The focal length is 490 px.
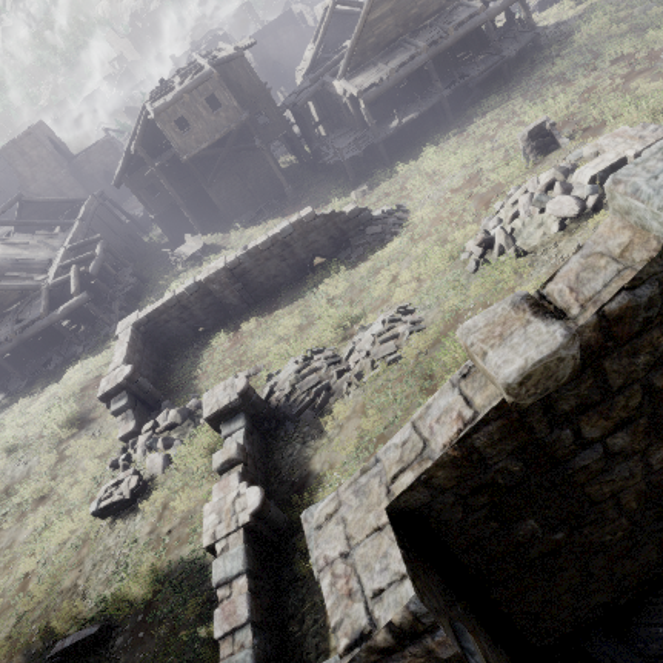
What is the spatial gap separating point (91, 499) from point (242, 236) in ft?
70.5

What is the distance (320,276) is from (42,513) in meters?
14.5

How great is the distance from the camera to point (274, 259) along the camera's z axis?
23.9 meters

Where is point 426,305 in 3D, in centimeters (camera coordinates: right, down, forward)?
(318, -81, 1609)

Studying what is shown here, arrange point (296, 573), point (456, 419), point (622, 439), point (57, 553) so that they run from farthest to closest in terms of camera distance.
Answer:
1. point (57, 553)
2. point (296, 573)
3. point (622, 439)
4. point (456, 419)

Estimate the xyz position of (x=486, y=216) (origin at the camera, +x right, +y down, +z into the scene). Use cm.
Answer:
(580, -419, 1822)

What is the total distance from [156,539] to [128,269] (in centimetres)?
2533

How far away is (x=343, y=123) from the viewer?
3583 cm

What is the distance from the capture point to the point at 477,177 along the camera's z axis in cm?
2210

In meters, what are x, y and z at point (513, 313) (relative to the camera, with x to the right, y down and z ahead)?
(1.42, -0.13, 3.76)

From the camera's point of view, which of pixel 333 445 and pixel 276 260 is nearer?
pixel 333 445

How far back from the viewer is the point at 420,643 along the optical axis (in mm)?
3256

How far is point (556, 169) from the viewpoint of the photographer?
15256 millimetres

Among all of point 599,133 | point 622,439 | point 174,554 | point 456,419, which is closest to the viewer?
point 456,419

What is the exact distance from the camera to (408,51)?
29.9m

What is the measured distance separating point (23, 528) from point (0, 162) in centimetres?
6858

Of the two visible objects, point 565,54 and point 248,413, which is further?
point 565,54

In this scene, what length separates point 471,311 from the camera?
1401 centimetres

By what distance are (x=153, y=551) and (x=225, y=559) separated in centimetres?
480

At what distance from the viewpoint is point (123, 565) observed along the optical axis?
552 inches

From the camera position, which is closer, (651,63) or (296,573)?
(296,573)

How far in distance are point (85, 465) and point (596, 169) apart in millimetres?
20495

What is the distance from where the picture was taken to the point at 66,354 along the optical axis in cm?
3127
